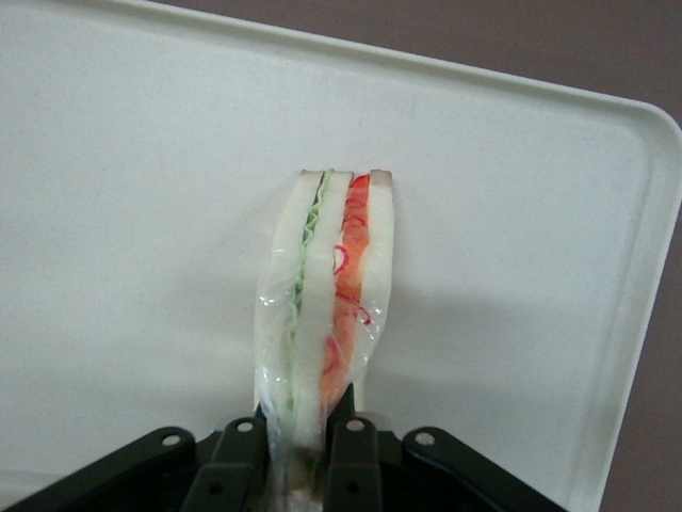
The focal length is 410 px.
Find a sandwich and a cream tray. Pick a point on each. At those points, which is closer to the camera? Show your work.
Sandwich: at (326, 309), depth ≈ 13.5 cm
Cream tray: at (128, 212), depth ≈ 21.1 cm
Depths: 13.5 < 21.1
Closer to the camera: sandwich
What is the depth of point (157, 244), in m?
0.214
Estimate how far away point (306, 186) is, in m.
0.180
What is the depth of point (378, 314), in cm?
14.5
